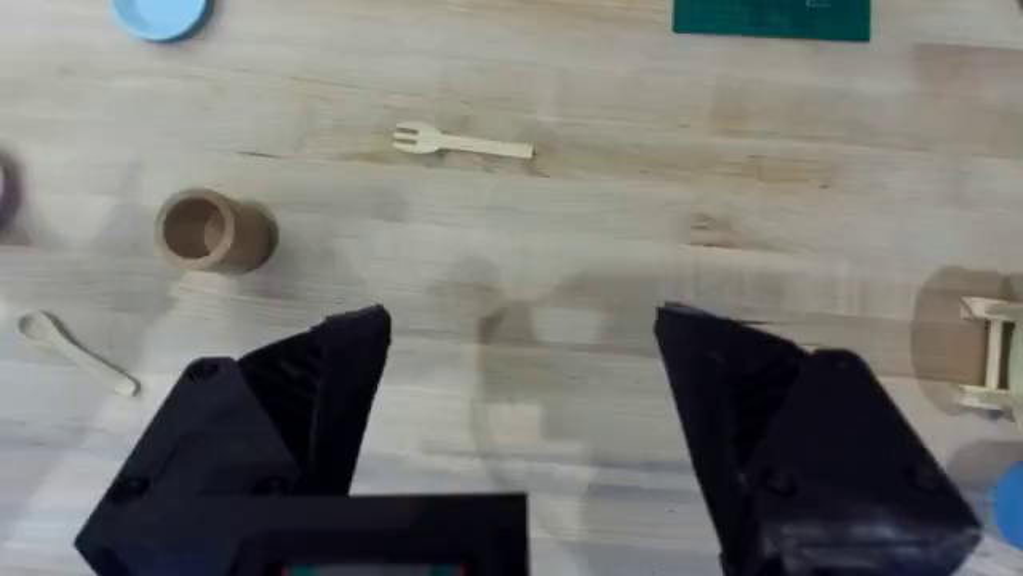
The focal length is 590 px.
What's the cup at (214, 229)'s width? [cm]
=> Approximately 5.5 cm.
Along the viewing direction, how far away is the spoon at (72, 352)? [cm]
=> Approximately 46.2 cm.
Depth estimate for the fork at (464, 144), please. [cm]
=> Approximately 47.1 cm.
